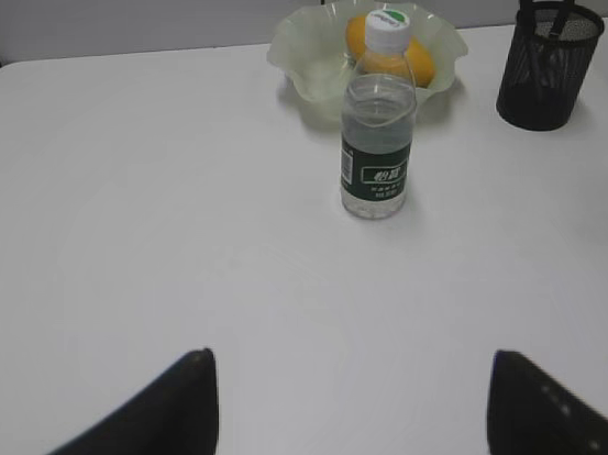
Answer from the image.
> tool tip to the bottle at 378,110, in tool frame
Right: 25 mm, up: 25 mm, forward: 313 mm
